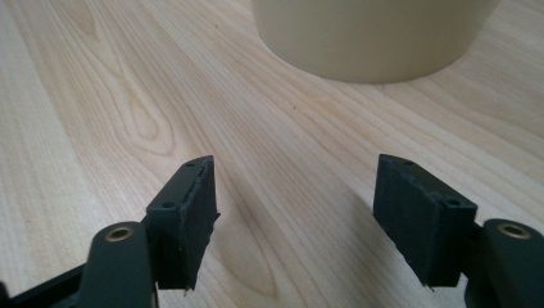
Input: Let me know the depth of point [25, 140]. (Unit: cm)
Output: 14.0
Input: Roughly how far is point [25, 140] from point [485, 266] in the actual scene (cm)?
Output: 19.0
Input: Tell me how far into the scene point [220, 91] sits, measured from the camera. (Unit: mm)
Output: 148
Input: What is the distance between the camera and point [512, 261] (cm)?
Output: 5.1
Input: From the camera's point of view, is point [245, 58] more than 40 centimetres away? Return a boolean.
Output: False
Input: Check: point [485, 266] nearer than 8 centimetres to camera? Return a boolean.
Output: True
